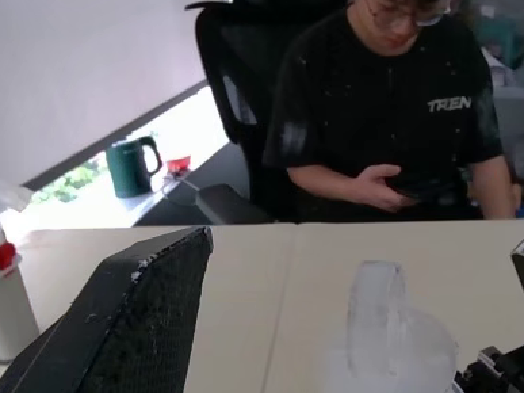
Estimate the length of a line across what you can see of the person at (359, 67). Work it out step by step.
True size ≈ 40.1 cm
Opposite edges: (278, 85), (477, 43)
Size in pixels = √((477 − 278)² + (85 − 43)²) = 203 px
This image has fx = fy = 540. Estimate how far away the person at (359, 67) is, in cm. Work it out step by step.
Distance = focal length × true size / size in pixels = 540 × 40.1 / 203 = 106.7 cm
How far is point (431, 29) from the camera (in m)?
1.003
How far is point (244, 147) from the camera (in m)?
1.230
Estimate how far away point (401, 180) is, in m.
1.093
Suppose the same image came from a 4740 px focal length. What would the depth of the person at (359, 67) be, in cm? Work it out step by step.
Distance = focal length × true size / size in pixels = 4740 × 40.1 / 203 = 936.3 cm
